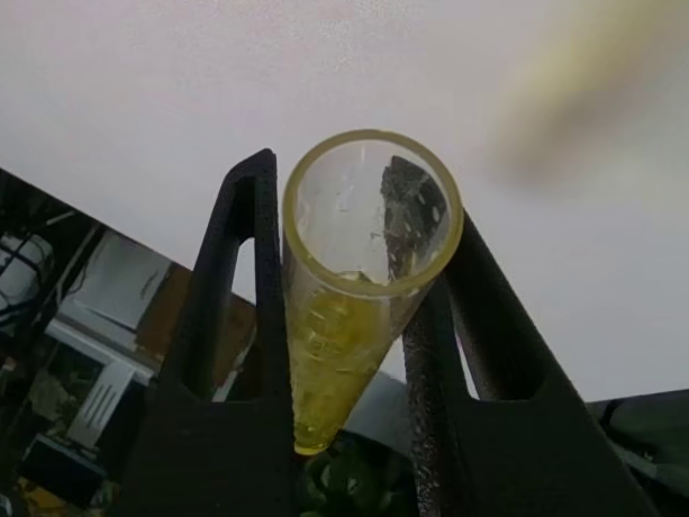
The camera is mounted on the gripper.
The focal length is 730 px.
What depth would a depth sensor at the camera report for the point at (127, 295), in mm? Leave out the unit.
2653
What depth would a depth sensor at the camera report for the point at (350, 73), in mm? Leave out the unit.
230
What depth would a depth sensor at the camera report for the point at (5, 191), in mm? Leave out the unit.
2412
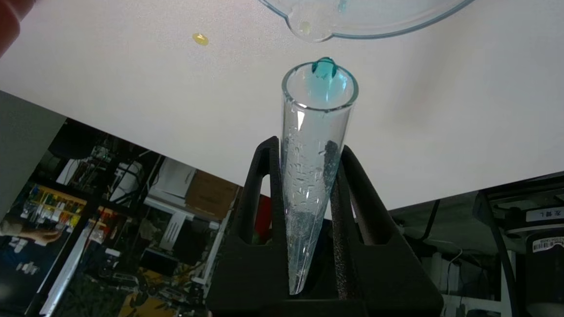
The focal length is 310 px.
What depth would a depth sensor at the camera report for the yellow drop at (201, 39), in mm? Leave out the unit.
208
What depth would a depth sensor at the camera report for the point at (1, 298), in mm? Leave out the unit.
2718
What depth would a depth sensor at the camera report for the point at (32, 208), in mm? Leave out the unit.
1871
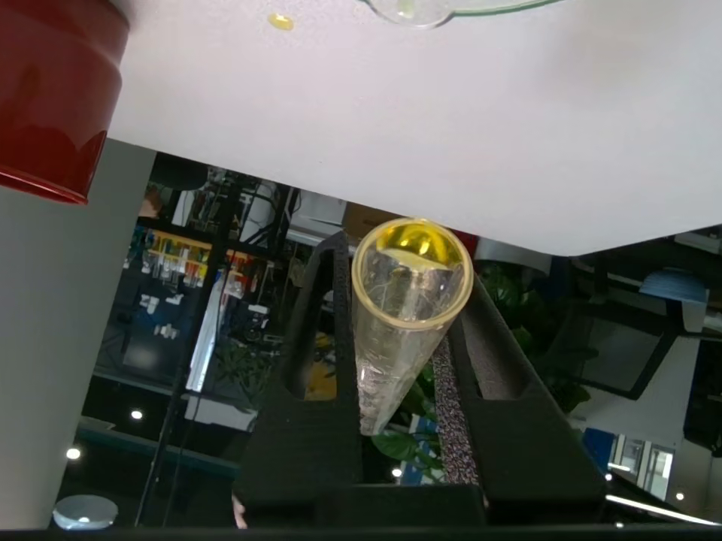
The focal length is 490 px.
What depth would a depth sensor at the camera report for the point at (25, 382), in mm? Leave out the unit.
673
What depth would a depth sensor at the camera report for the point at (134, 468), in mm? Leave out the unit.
3020
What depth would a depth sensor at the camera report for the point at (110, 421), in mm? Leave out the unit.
3375
